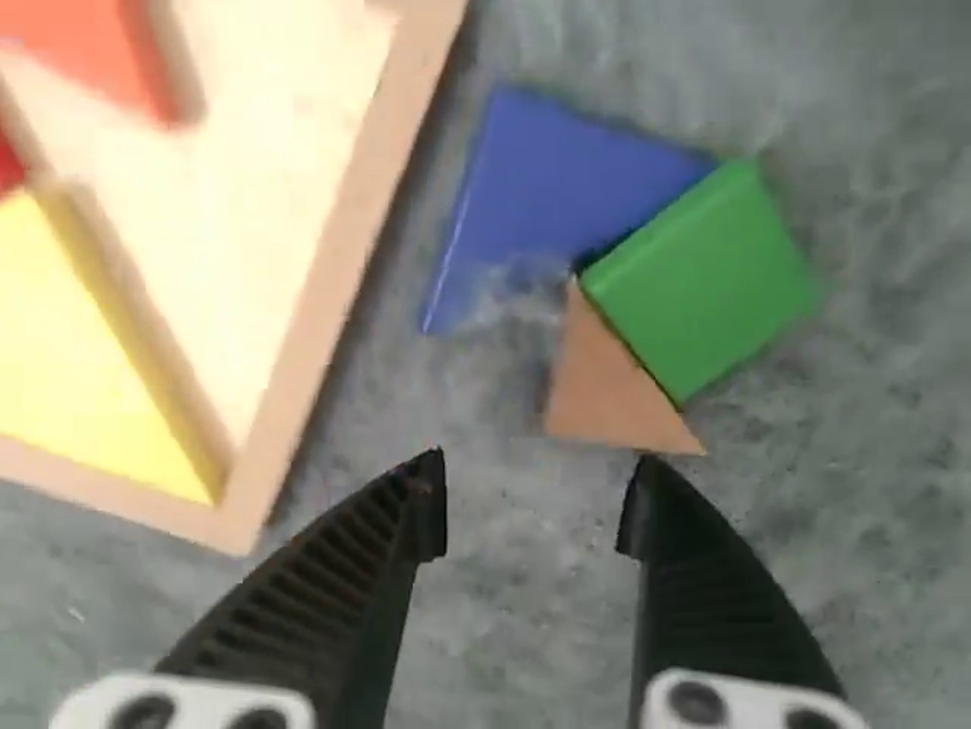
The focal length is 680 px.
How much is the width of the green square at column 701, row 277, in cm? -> 3.6 cm or so.
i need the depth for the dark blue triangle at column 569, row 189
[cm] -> Estimated at 12.6 cm.
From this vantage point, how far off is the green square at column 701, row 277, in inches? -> It's 5.0 in away.
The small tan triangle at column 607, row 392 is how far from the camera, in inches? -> It's about 5.4 in away.
